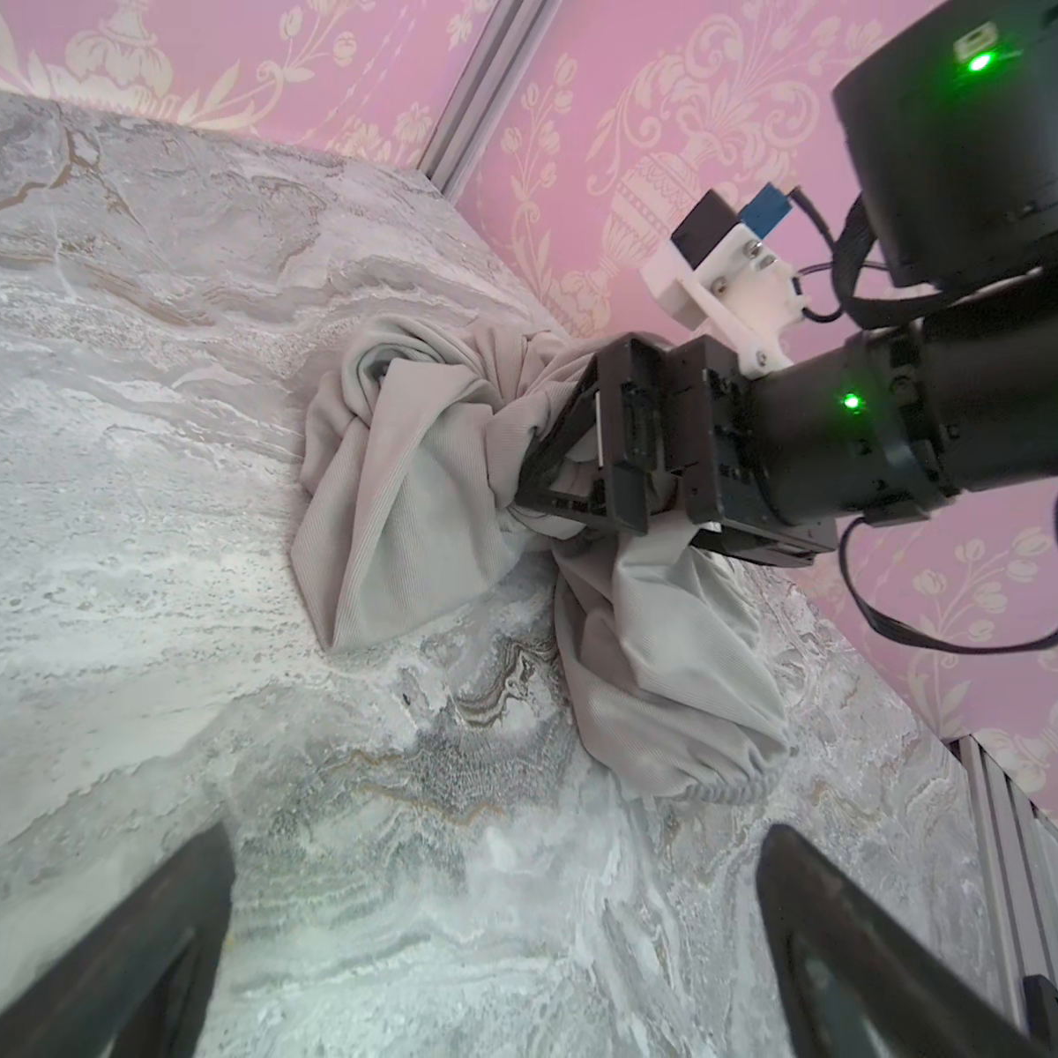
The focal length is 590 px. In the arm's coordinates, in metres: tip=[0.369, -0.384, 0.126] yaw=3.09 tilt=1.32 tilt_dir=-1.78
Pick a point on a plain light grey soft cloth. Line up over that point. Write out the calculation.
Plain light grey soft cloth: at (406, 512)
Spot straight below the gripper: (262, 996)
Gap right in the picture ≈ 0.007 m
Gap up in the picture ≈ 0.149 m
Picture right, in the arm's axes = (cos(yaw), sin(yaw)) = (cos(3.09), sin(3.09)) = (-0.999, 0.052)
Picture up, in the arm's axes = (-sin(yaw), cos(yaw)) = (-0.052, -0.999)
Move = gap right * picture right + gap up * picture up = 0.007 * (-0.999, 0.052) + 0.149 * (-0.052, -0.999) = (-0.015, -0.148) m
Goal = tip + move = (0.369, -0.384) + (-0.015, -0.148) = (0.354, -0.532) m
Length of the move = sqrt((-0.015)^2 + (-0.148)^2) = 0.149 m
Lined up before the move (within 0.02 m)? 0.149 >= 0.02, so no
